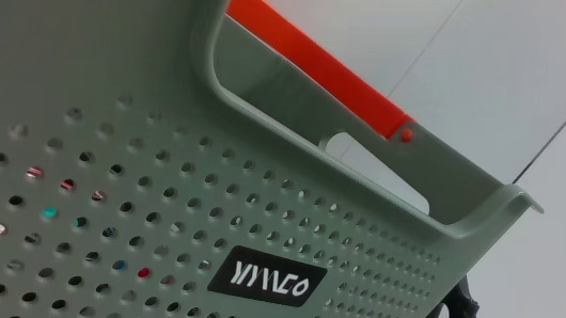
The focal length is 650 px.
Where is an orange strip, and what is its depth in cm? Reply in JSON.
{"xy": [249, 10], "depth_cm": 46.8}
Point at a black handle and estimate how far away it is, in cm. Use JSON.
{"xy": [459, 303], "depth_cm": 52.8}
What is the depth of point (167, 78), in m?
0.180
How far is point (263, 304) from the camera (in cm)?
26.6
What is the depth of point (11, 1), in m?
0.150
